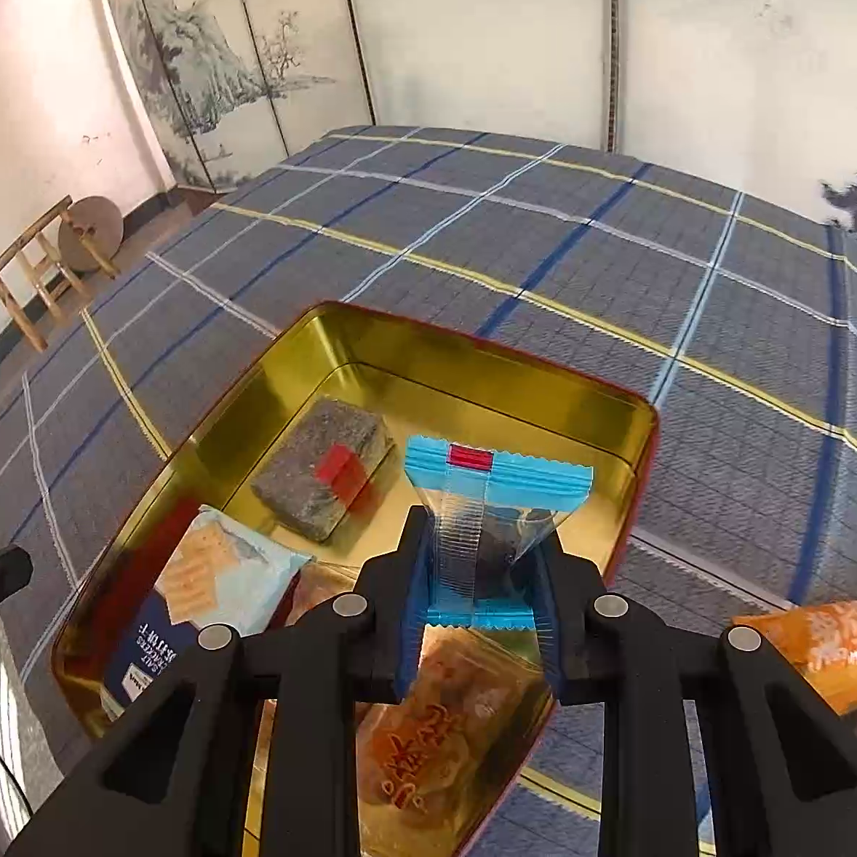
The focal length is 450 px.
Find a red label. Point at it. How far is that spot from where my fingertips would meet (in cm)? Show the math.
Where the fingertips would meet: pixel (480, 527), depth ≈ 12.9 cm
Red label: pixel (345, 474), depth ≈ 18.5 cm
Forward = object depth - fingertip depth = 18.5 - 12.9 = 5.6 cm
Right of the fingertips ≈ -5.7 cm
Down from the fingertips ≈ -0.6 cm
Distance = √(forward² + right² + down²) = √(5.6² + (-5.7)² + (-0.6)²) = 8.0 cm
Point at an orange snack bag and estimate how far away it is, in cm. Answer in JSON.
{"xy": [823, 647], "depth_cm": 10.5}
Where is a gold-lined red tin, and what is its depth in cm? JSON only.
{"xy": [475, 355], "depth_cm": 19.5}
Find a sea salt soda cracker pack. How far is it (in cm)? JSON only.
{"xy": [198, 588], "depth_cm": 14.5}
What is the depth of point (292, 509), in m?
0.17
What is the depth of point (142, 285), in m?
0.37
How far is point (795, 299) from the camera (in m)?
0.26
